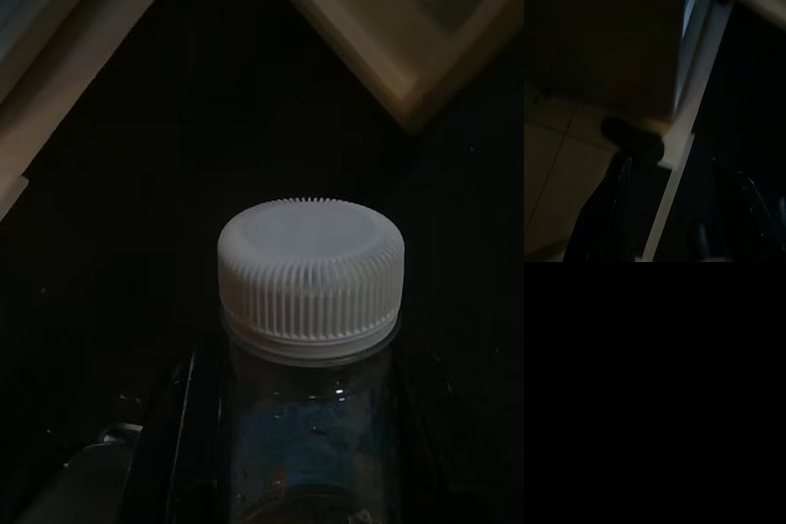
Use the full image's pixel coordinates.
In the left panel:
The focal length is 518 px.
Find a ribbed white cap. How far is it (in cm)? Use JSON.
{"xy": [314, 275], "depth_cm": 6.8}
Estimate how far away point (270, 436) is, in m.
0.077
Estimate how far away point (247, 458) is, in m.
0.079
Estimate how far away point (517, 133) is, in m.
0.615
